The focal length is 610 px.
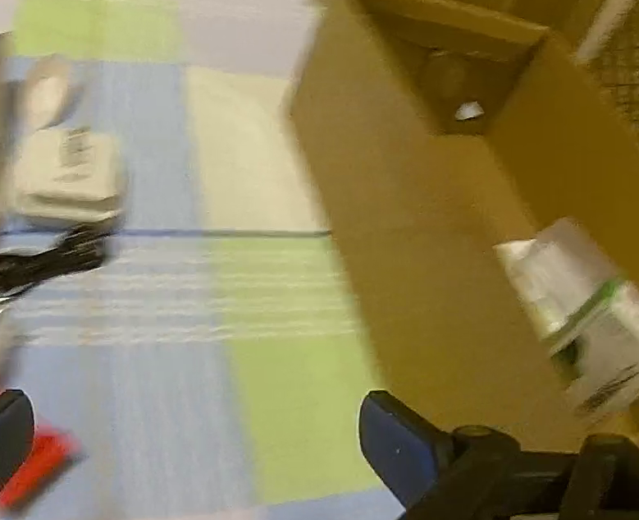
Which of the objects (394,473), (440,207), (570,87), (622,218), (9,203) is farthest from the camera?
(570,87)

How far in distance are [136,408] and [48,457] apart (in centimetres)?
6.0

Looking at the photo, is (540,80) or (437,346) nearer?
(437,346)

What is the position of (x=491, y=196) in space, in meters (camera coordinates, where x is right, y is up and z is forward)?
(0.149, 0.053, 0.513)

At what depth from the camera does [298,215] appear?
416 millimetres

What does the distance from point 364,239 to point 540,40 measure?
26.5 cm

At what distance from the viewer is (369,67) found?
1.140 ft

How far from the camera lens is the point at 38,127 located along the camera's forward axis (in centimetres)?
37.6

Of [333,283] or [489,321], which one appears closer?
[489,321]

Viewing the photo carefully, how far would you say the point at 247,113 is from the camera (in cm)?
46.4

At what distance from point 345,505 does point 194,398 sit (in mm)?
97

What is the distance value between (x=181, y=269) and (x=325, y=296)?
0.090 m

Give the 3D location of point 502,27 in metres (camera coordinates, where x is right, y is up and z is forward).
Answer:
(0.153, 0.182, 0.454)

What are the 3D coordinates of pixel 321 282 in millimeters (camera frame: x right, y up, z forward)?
(1, -14, 387)

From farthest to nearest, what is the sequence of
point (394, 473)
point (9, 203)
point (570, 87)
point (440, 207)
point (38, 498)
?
point (570, 87)
point (9, 203)
point (440, 207)
point (38, 498)
point (394, 473)

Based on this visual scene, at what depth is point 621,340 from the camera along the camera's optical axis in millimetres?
292

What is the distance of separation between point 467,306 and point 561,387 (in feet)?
0.217

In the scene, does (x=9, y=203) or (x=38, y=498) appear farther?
(x=9, y=203)

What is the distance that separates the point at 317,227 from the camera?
416mm

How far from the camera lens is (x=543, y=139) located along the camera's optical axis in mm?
495

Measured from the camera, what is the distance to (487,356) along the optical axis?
0.268 meters

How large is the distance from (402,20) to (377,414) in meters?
0.359

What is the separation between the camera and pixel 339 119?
15.28 inches
